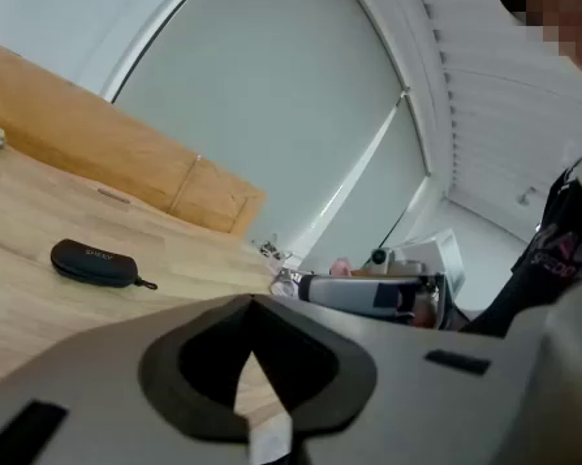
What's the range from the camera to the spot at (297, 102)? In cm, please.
98.4 cm

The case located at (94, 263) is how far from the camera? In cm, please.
23.5 cm

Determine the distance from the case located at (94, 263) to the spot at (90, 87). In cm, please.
60.9 cm

